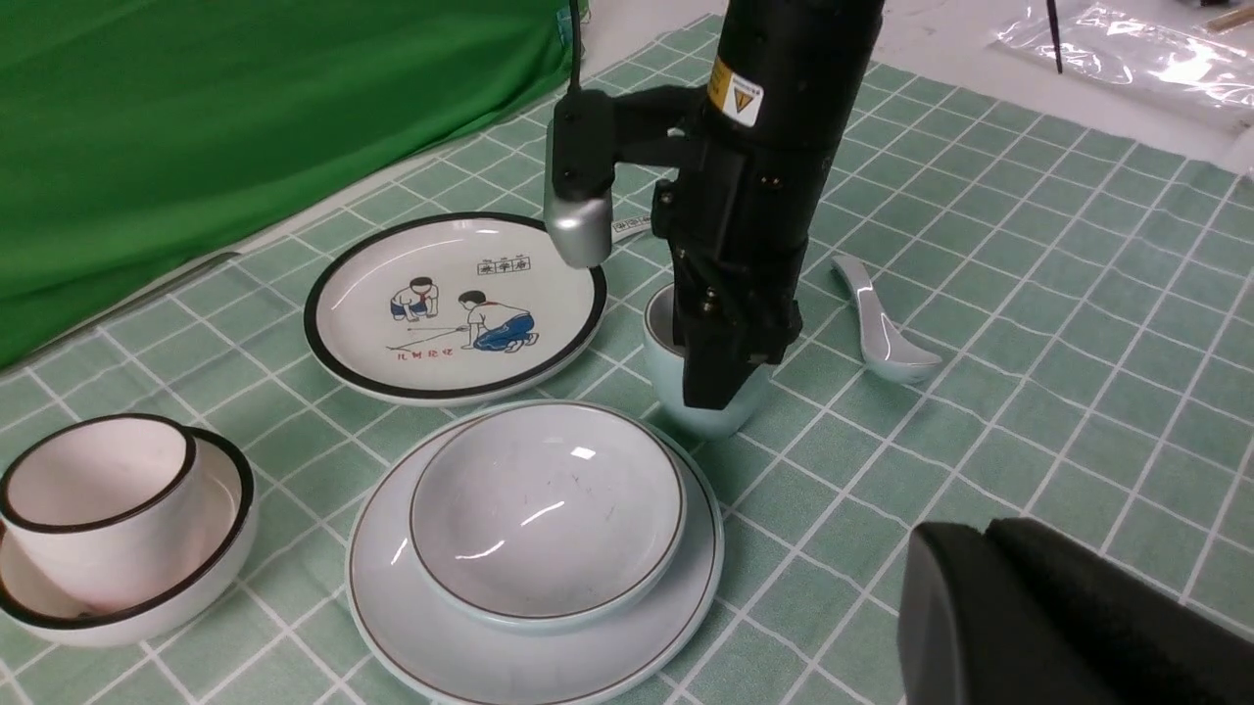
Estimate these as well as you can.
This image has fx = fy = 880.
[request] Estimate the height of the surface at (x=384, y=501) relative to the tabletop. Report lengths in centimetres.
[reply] 1.8 centimetres
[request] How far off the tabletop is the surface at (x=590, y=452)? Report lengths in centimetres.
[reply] 1.5 centimetres
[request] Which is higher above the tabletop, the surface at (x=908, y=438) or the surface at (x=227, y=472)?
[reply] the surface at (x=227, y=472)
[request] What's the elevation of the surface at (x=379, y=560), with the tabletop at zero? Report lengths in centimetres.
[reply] 1.6 centimetres
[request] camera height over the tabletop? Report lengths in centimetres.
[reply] 37.2 centimetres
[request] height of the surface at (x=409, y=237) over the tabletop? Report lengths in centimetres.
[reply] 1.7 centimetres
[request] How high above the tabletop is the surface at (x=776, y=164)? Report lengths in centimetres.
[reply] 19.1 centimetres
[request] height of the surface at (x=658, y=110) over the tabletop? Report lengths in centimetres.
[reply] 19.5 centimetres
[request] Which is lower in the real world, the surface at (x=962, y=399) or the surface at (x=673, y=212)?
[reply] the surface at (x=962, y=399)
